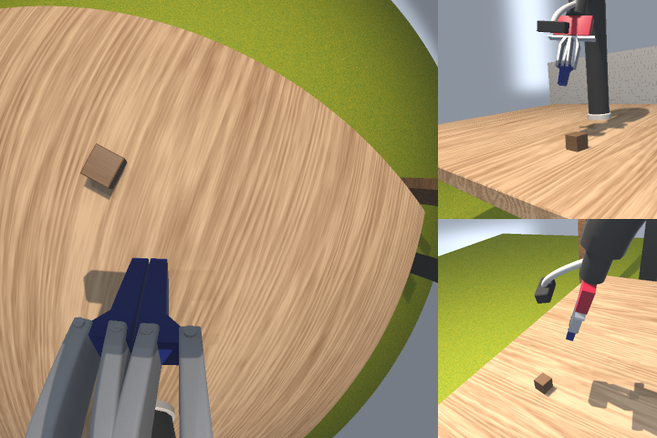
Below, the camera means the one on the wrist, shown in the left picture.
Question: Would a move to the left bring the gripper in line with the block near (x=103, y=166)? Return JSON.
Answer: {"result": true}

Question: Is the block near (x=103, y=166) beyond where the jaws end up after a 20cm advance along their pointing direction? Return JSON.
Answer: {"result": false}

